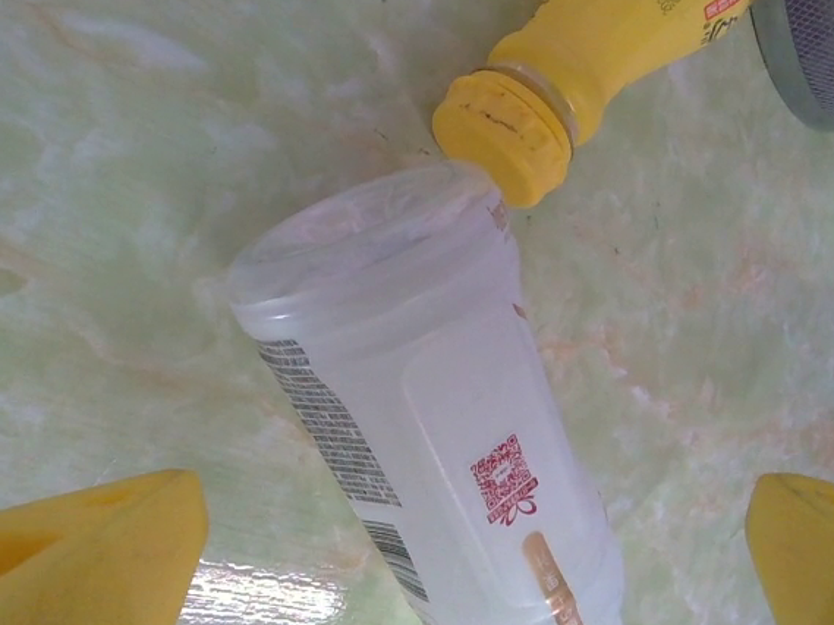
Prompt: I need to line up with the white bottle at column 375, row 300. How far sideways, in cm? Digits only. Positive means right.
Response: -1.9

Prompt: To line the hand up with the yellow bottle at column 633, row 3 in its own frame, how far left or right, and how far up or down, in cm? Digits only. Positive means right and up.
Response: [4.5, 6.3]

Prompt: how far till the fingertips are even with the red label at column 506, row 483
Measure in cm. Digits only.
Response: 2.7

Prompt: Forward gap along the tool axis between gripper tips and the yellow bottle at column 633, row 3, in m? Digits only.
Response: 0.119

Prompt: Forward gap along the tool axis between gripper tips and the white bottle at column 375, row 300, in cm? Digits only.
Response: 2.6

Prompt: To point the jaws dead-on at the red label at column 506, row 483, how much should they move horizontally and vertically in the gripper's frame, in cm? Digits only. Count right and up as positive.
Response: [0.7, -3.4]

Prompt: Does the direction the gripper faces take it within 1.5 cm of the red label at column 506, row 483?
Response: no

